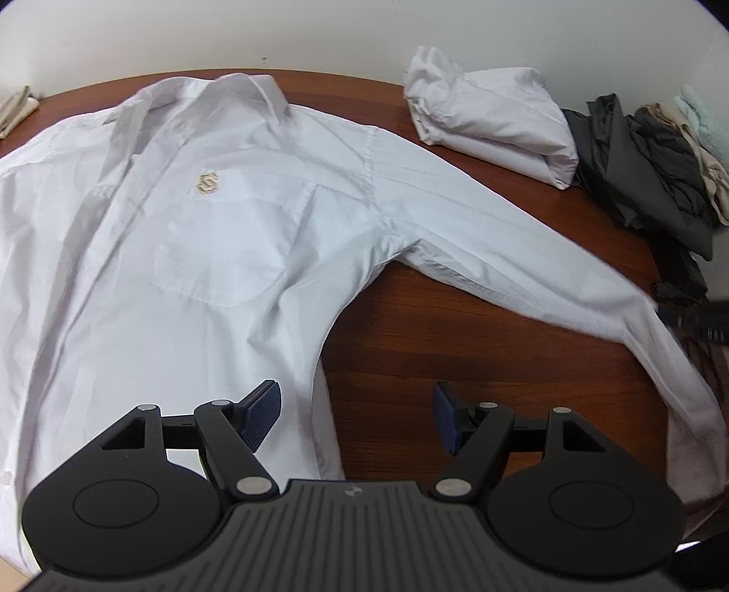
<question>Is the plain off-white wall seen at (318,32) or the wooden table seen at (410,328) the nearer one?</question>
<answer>The wooden table.</answer>
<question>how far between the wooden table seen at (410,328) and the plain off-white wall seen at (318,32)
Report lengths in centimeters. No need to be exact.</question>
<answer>49 cm.</answer>
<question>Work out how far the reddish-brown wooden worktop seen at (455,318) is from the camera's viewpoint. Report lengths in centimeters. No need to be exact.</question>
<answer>25 cm.</answer>
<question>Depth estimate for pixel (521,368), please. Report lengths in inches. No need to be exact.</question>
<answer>9 in.</answer>
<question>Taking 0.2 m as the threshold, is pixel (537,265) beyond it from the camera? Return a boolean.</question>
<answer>True</answer>
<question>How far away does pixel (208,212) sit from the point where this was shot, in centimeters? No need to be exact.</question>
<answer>25 cm.</answer>
